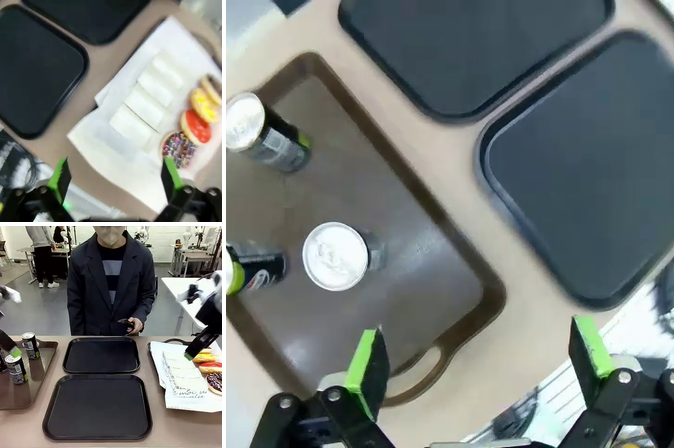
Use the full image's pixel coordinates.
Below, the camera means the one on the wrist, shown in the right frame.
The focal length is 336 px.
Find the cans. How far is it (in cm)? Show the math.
Position in the image: (338, 257)
Opposite edges: (336, 222), (336, 290)
Size in the image = 290 − 222 = 68 px
Actual size ≈ 5.2 cm
Distance from the camera = focal length × actual size ÷ size in the image = 336 × 5.2 ÷ 68 = 25.7 cm
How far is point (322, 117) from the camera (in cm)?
35.4
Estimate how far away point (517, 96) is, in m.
0.377
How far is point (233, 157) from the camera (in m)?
0.342
